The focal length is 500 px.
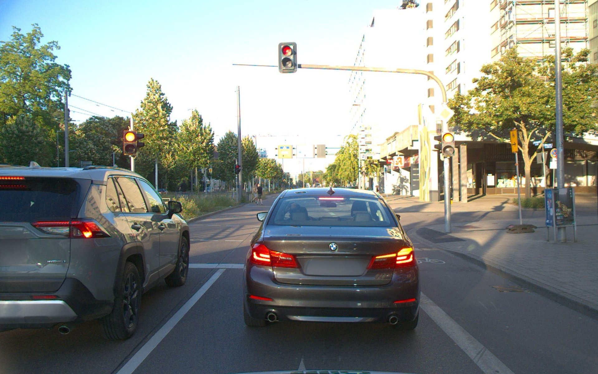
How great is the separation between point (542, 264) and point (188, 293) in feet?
20.3

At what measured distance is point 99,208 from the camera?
4515 millimetres

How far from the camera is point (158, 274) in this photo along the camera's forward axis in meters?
6.06

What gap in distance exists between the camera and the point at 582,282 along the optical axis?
290 inches

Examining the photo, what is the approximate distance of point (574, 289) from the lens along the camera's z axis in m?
7.01

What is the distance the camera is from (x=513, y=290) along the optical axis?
25.2 feet

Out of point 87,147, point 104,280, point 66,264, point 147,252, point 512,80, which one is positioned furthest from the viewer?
point 87,147

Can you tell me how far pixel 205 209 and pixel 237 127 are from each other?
19625mm

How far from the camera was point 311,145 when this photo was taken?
75.1m

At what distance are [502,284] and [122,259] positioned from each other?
19.9 ft

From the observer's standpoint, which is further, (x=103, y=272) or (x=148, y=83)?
(x=148, y=83)

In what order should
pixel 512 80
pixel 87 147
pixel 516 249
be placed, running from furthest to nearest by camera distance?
pixel 87 147
pixel 512 80
pixel 516 249

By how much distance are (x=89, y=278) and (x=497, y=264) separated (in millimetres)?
7517

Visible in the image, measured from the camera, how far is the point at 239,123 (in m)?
44.8

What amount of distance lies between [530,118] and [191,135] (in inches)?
877

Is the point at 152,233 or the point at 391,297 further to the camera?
the point at 152,233

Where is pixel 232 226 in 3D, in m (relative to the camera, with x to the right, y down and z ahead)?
(-2.63, 1.49, 18.43)

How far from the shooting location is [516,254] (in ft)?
33.8

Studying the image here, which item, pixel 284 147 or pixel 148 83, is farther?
pixel 284 147

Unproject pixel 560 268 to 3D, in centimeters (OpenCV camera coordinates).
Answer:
(438, 138, 857)

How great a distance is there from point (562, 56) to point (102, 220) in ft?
38.4

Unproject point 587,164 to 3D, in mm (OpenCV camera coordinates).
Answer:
(26811, -1738, 47519)

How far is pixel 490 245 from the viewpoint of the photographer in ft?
40.3
